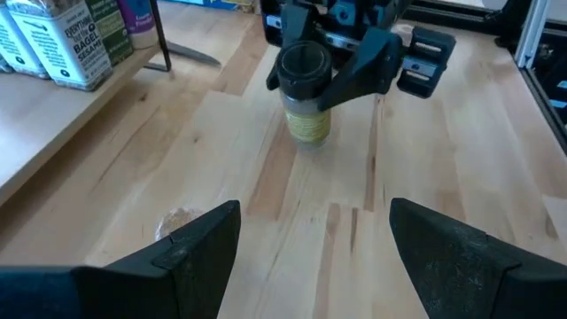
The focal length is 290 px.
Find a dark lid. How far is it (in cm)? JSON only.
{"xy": [304, 58], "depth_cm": 21.1}
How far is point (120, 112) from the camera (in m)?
0.334
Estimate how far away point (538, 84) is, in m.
0.446
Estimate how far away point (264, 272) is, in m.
0.231
